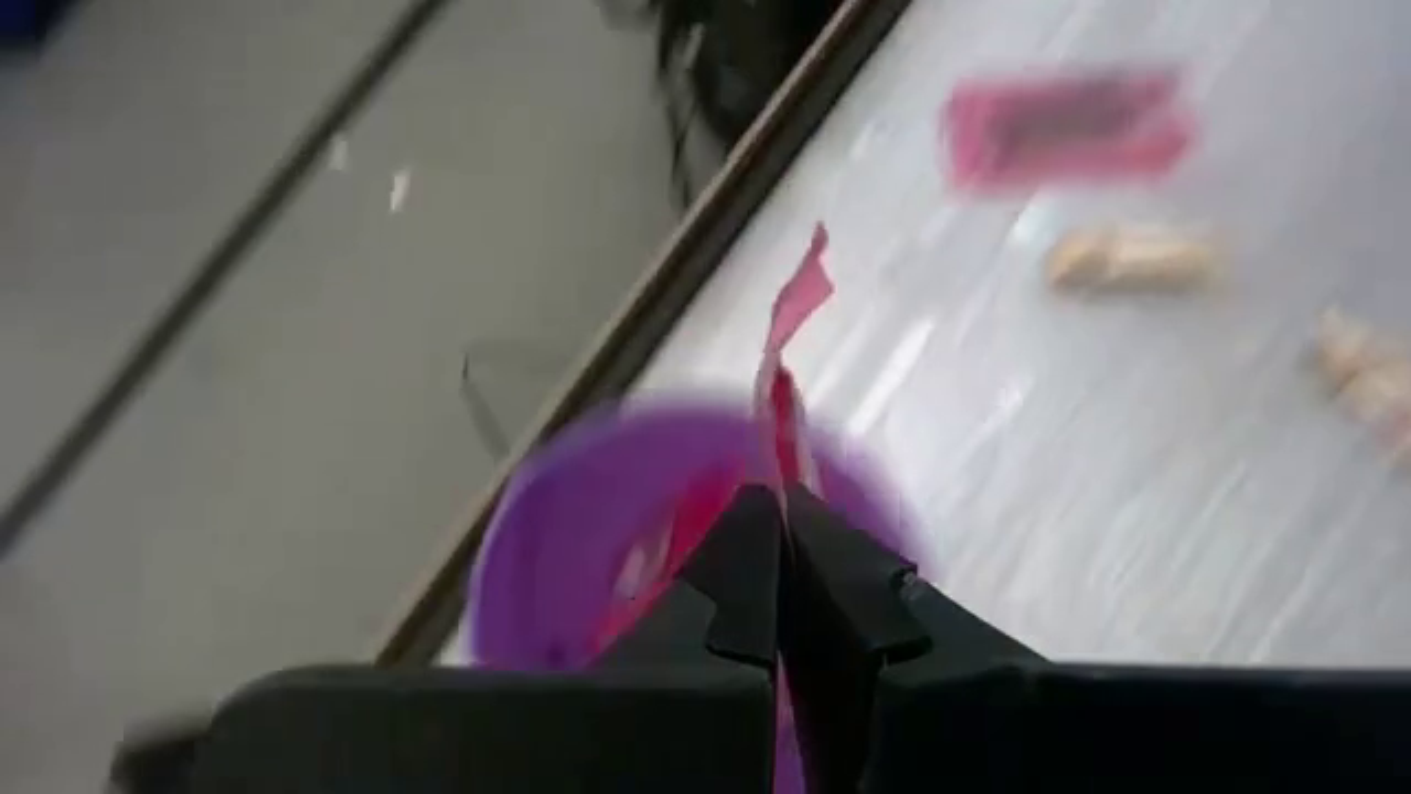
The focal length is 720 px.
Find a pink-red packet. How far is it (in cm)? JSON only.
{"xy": [1070, 129], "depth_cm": 35.2}
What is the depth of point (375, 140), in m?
1.426
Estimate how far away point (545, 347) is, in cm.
127.0
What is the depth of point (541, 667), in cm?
25.7
